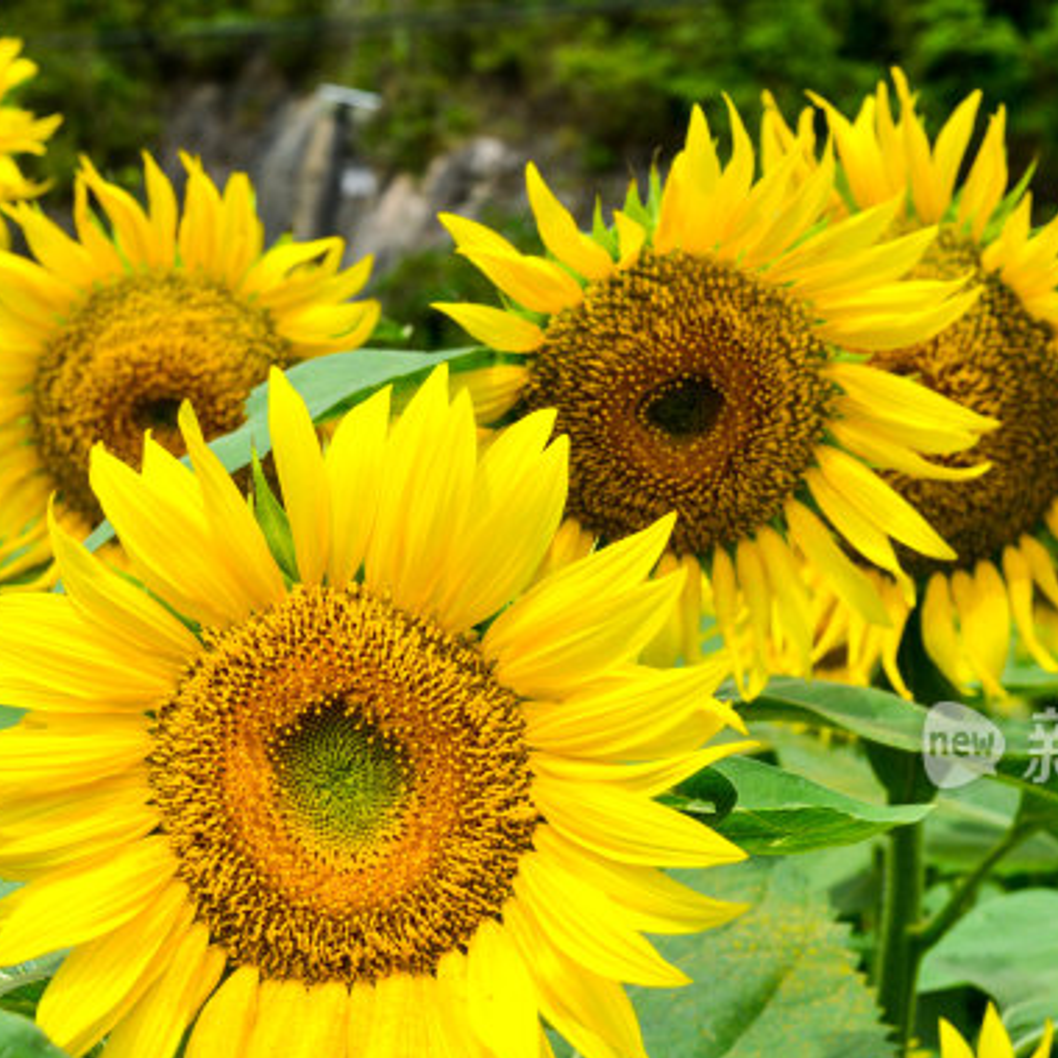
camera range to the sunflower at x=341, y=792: 68cm
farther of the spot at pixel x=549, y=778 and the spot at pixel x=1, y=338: the spot at pixel x=1, y=338
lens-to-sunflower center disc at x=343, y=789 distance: 68cm
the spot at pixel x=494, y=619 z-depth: 68cm
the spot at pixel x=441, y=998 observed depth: 67cm
